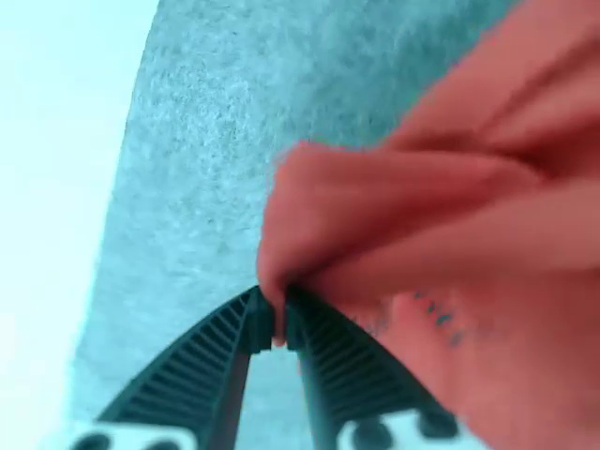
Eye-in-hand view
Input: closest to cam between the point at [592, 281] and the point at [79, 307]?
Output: The point at [592, 281]
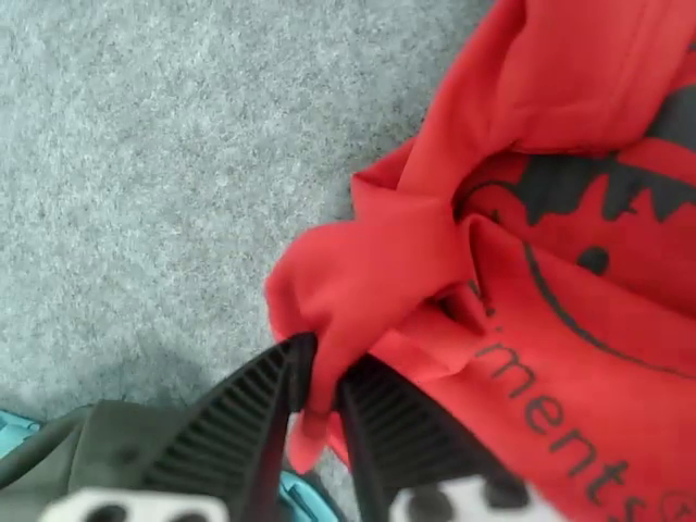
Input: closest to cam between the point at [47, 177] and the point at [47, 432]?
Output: The point at [47, 432]
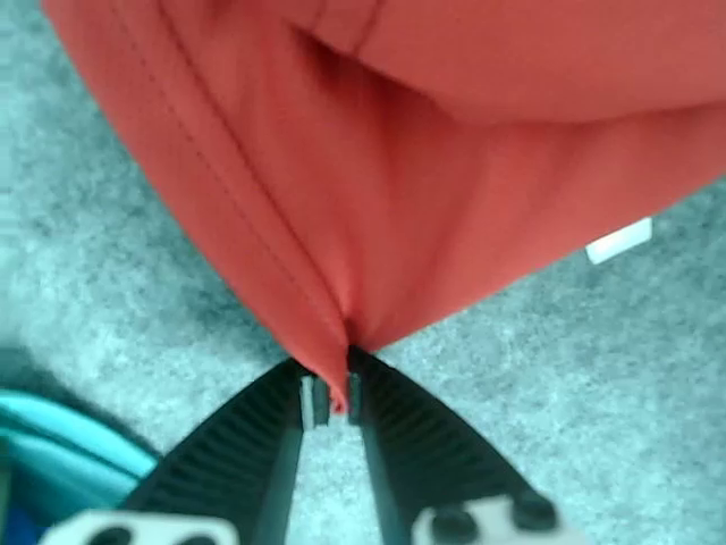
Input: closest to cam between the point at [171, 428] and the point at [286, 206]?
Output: The point at [286, 206]
